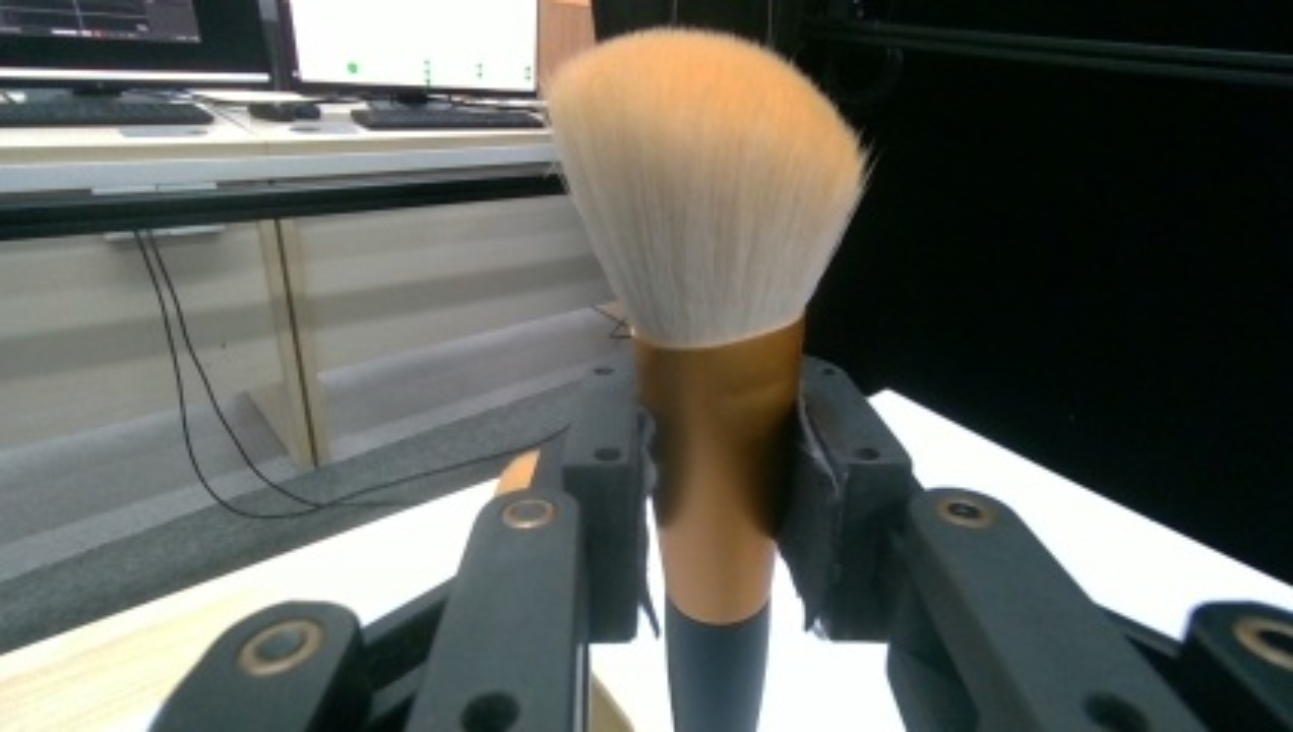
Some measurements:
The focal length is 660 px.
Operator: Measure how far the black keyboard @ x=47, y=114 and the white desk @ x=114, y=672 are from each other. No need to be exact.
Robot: 1191 mm
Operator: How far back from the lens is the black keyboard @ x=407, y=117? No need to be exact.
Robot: 1443 mm
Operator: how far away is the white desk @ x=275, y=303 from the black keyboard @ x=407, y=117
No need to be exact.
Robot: 491 mm
